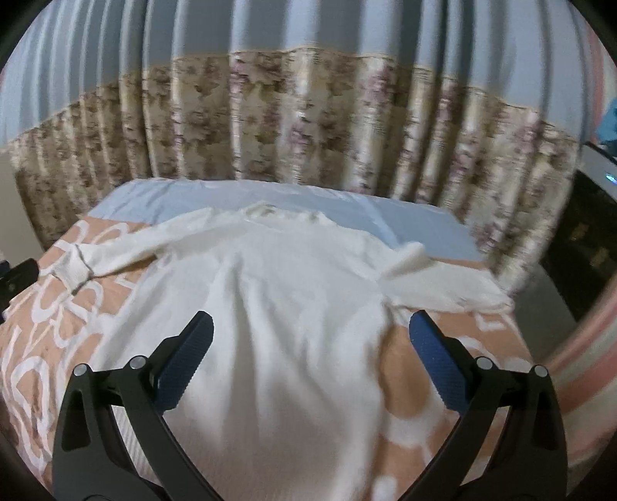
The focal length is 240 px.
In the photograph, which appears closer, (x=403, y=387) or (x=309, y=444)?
(x=309, y=444)

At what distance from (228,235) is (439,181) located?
27.19 inches

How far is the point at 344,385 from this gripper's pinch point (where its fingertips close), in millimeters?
149

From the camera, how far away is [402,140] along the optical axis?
0.671 metres

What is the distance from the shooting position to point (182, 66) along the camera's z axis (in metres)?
0.518

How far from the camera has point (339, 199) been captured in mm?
573

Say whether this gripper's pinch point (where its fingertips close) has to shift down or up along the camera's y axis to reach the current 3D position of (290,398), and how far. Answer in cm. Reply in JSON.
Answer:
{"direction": "down", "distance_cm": 11.8}

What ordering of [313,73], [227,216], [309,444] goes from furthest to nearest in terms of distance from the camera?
1. [313,73]
2. [227,216]
3. [309,444]

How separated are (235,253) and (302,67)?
557 mm

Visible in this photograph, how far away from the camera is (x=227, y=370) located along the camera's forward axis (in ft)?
0.725

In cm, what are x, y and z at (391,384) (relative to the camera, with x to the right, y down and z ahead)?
(9.5, 15.8, 22.7)

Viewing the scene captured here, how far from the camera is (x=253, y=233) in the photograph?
1.409ft

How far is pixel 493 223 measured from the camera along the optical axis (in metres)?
0.627

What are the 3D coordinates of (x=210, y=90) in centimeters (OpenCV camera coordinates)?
(-34.4, -54.7, 65.0)

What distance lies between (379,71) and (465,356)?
0.710 m

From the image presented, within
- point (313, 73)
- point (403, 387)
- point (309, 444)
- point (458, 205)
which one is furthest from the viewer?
point (458, 205)

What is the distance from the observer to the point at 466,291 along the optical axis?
34.9 cm

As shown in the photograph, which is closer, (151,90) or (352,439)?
(352,439)

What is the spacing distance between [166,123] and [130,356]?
2.789 feet

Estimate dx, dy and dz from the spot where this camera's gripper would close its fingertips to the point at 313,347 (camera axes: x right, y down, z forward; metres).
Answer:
(0.004, 0.080, 0.129)

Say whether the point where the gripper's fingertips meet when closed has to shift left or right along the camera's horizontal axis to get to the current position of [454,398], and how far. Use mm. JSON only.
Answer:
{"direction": "right", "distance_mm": 50}

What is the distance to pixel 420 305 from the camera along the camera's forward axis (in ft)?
1.058

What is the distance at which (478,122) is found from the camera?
0.526 metres

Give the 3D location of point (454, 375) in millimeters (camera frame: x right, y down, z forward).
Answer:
(51, 45, 62)

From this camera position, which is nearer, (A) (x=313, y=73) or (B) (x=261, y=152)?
(A) (x=313, y=73)

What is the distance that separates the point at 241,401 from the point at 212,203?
442 millimetres

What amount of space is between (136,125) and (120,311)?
789 mm
